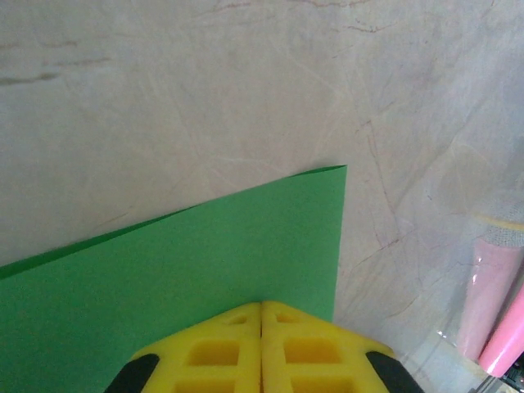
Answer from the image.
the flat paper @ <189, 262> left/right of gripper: left
